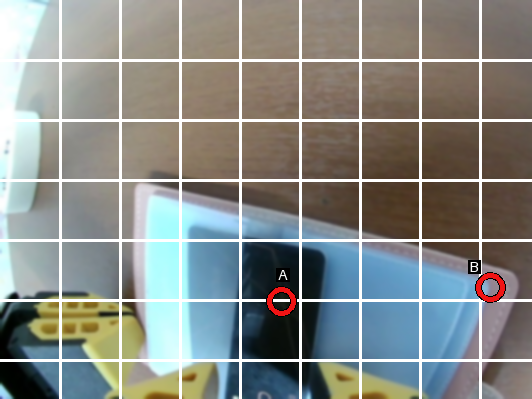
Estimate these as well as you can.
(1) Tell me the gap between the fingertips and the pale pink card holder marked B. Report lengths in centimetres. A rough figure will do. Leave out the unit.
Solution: 7
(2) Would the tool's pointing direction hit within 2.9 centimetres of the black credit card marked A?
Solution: Yes
